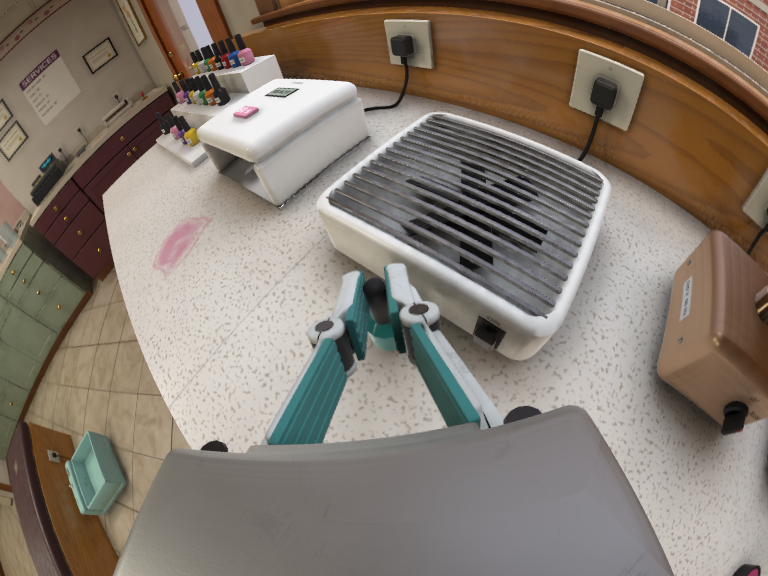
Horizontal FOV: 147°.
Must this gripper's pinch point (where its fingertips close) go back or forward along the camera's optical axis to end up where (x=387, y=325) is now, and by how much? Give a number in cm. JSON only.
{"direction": "forward", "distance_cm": 2.0}

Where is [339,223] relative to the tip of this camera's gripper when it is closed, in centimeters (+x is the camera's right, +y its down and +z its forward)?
(-3.2, -5.7, 6.1)

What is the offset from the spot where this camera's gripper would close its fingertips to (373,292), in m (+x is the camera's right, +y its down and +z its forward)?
(-0.002, -0.003, -0.009)

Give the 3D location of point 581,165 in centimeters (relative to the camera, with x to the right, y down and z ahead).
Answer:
(19.2, -11.9, 23.0)

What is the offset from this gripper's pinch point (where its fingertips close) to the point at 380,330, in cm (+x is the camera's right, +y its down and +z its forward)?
(0.2, 2.2, 2.2)

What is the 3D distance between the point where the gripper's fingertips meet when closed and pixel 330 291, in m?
0.107

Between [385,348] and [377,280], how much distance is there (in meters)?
0.068

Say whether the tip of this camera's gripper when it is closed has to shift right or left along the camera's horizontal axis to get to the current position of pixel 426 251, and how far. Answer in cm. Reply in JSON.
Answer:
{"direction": "right", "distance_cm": 3.3}

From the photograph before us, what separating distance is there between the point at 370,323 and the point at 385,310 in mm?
24

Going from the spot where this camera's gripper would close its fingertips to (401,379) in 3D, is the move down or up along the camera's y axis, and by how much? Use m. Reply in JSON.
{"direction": "down", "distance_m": 0.064}

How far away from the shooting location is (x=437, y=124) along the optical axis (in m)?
0.292

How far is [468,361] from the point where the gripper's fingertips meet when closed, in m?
0.097

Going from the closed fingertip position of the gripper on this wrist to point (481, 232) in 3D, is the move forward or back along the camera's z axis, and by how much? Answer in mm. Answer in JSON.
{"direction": "forward", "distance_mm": 32}

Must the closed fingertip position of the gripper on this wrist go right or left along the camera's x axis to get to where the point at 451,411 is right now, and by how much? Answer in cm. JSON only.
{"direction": "right", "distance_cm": 2.4}

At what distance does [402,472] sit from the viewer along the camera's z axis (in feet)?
0.143

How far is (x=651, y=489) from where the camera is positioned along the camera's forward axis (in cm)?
13.0

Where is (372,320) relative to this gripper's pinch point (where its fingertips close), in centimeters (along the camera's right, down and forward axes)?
(-0.4, 1.6, 2.4)

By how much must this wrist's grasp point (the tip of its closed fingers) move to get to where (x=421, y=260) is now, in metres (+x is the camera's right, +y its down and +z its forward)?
(0.029, -0.024, 0.027)

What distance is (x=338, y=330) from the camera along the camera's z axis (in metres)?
0.124
